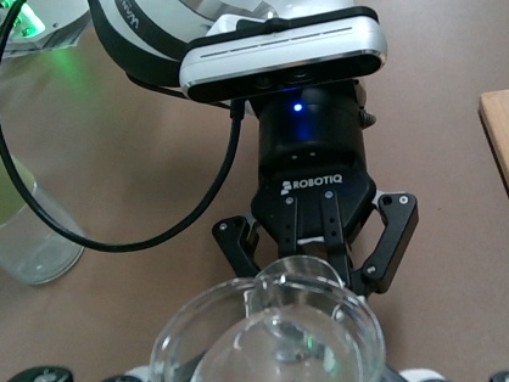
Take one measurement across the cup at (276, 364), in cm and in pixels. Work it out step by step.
Physical span ≈ 5.8 cm
Opposite edges: (151, 364), (384, 364)
Apparent span = 384 − 151 = 233 px
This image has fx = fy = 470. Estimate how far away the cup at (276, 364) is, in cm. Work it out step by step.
Depth = focal length × physical span ÷ apparent span = 470 × 5.8 ÷ 233 = 11.7 cm
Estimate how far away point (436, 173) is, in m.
0.442
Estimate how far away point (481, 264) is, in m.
0.369
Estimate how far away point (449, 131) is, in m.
0.475
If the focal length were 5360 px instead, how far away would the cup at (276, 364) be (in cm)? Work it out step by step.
Depth = focal length × physical span ÷ apparent span = 5360 × 5.8 ÷ 233 = 133.4 cm
